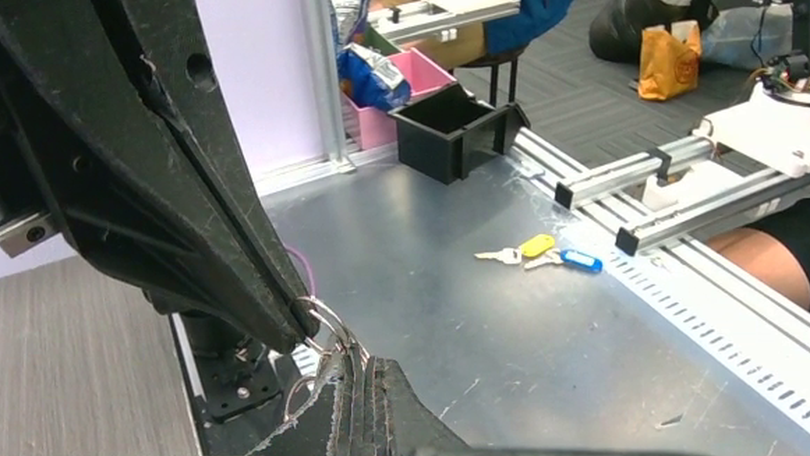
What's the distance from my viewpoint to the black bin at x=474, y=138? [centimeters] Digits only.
74.6
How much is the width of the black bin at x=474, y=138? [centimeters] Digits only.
18.0
